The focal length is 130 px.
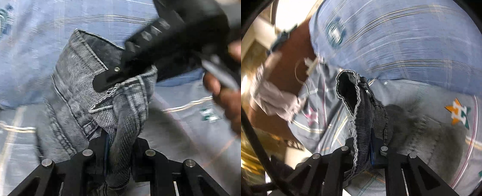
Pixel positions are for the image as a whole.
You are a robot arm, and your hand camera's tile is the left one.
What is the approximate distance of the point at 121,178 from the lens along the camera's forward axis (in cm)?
8.8

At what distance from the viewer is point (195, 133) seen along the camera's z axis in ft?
1.083

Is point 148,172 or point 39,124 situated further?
point 39,124

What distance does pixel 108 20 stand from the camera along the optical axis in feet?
1.288

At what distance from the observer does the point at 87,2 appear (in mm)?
342

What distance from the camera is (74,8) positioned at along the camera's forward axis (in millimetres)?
334

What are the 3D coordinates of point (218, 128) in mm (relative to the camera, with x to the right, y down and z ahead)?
(339, 107, 352)

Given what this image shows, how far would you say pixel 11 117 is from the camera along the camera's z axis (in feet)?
0.967

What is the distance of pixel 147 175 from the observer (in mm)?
67

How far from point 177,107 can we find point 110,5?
423mm

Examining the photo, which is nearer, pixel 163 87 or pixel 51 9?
pixel 51 9

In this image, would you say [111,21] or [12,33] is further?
[111,21]

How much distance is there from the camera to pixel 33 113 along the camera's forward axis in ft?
1.078

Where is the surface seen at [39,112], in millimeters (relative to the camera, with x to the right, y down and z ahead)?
(-240, 44, 333)

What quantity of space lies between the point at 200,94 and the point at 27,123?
644 millimetres

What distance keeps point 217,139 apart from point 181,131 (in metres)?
0.144

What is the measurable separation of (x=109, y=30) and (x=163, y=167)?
0.438 meters
